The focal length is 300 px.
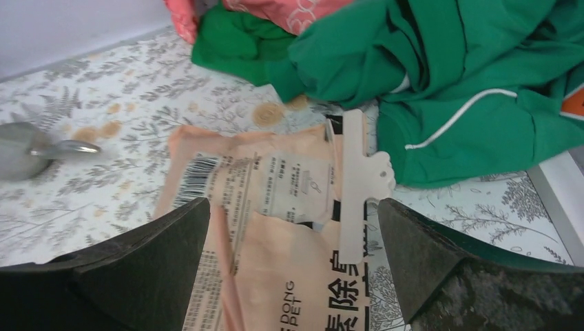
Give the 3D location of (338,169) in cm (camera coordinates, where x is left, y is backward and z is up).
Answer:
(-4.1, -27.9, 0.0)

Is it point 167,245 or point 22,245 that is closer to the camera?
point 167,245

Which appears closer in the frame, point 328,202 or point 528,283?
point 528,283

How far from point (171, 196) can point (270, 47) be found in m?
0.251

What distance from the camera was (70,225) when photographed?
342mm

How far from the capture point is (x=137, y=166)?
36.7 cm

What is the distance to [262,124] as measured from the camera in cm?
36.5

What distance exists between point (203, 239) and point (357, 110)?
20.7 cm

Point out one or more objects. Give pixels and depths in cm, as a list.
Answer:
- peach bag (289, 276): 23.9 cm

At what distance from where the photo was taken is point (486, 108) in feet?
0.825

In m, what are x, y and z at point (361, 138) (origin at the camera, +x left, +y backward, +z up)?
(-0.062, -0.280, 0.029)

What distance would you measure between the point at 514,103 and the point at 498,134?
0.111 feet

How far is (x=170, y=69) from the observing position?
0.443m

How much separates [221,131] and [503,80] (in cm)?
30.2

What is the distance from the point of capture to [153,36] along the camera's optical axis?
0.490 meters

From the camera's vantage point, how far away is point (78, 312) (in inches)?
2.42

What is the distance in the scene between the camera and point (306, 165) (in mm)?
288

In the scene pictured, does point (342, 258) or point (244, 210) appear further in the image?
point (244, 210)
